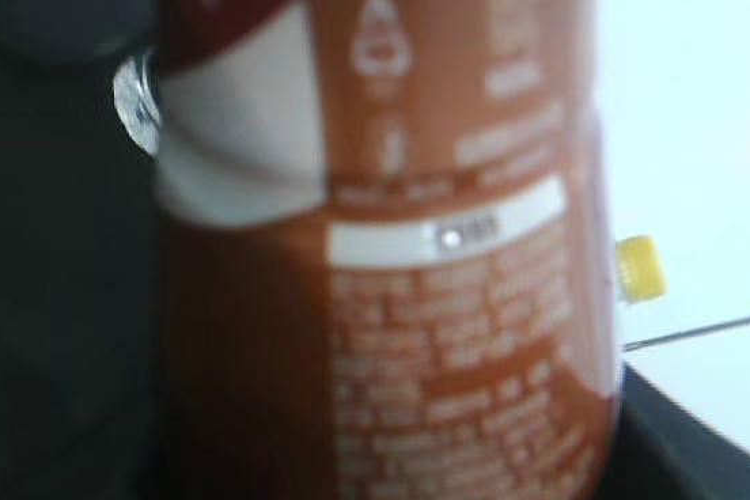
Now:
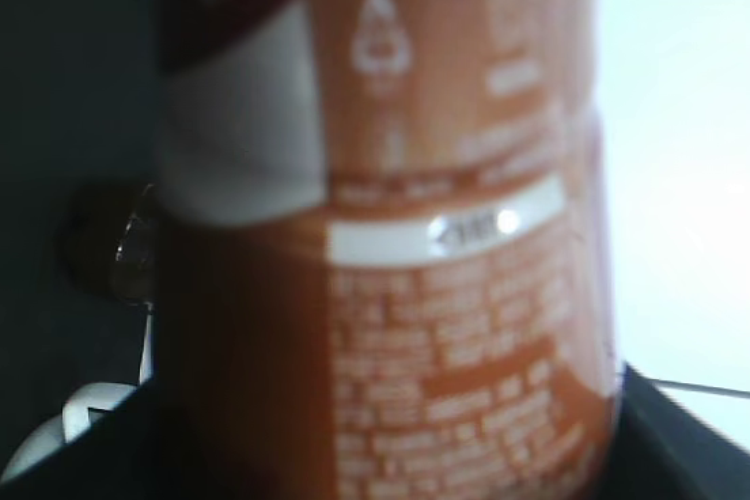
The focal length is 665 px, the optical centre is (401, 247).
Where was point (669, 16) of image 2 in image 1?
out of view
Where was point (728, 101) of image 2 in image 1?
out of view
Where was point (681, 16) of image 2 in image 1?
out of view
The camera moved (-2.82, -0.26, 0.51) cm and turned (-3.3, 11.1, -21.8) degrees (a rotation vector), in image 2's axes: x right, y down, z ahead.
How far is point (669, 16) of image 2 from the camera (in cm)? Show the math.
Same point in image 1: out of view, so can't triangulate
Depth by eye ≈ 48.5 cm
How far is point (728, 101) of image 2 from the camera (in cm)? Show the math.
Same point in image 1: out of view, so can't triangulate
Depth by eye ≈ 49.4 cm
